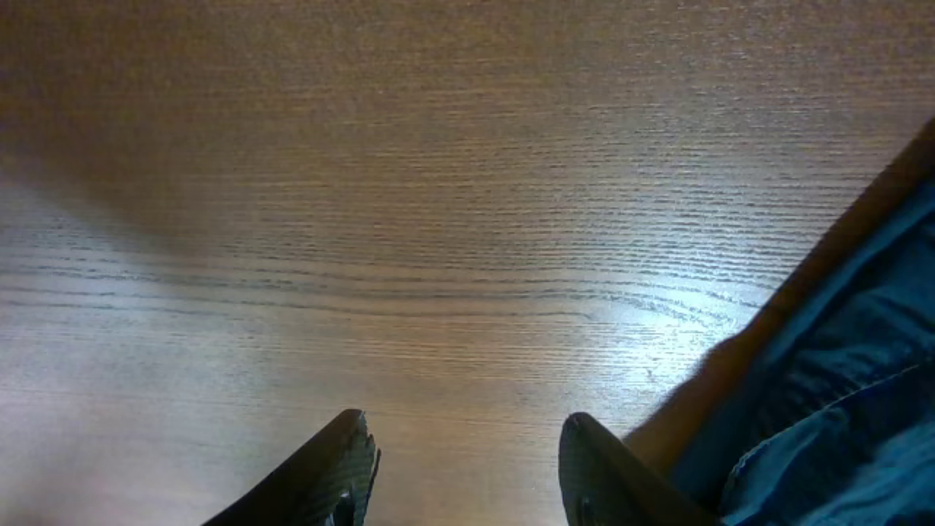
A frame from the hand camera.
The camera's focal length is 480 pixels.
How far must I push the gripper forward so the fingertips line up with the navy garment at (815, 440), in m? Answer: That'd be 0.083 metres.
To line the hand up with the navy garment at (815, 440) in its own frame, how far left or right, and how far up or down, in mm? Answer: It's 153 millimetres right and 85 millimetres down.
